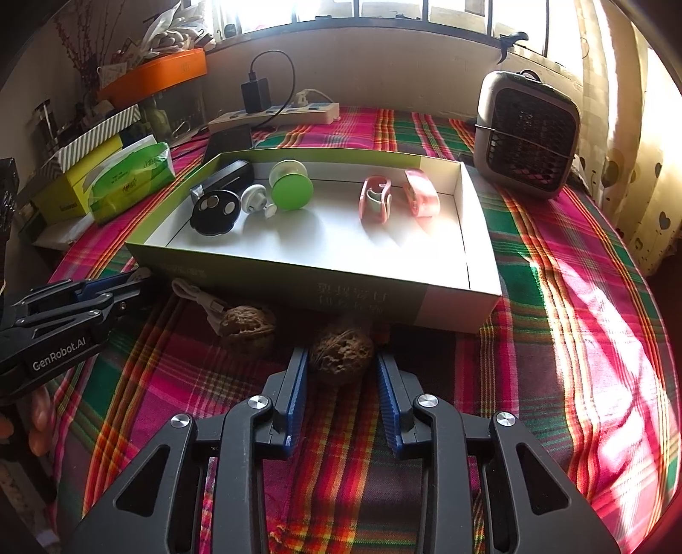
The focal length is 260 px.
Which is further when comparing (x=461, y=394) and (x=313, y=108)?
(x=313, y=108)

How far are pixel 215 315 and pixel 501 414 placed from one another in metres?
0.146

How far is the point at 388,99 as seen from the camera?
1.489 ft

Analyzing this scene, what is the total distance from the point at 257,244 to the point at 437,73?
1.717ft

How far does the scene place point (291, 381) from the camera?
0.090 m

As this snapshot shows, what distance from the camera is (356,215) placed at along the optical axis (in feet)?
0.657

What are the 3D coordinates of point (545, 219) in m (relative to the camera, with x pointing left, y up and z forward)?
(-0.215, 0.070, 0.205)

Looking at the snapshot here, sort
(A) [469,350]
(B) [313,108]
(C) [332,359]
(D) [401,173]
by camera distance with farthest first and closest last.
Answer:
(B) [313,108], (D) [401,173], (A) [469,350], (C) [332,359]

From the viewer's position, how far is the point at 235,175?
0.713 feet

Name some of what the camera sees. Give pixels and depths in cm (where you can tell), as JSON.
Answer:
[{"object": "box", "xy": [299, 286], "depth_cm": 12.7}, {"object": "coiled white cable", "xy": [198, 296]}, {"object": "brown walnut", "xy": [341, 360], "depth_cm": 10.7}]

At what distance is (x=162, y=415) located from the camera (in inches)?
4.22

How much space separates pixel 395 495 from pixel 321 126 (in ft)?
1.480

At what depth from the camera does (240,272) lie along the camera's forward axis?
132 millimetres

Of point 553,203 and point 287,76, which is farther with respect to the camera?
point 287,76

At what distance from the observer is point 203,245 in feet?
0.616

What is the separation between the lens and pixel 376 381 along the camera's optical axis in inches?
4.61

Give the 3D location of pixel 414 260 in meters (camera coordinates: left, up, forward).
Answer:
(-0.050, 0.017, 0.168)

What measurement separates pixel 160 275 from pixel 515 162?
34.2 cm
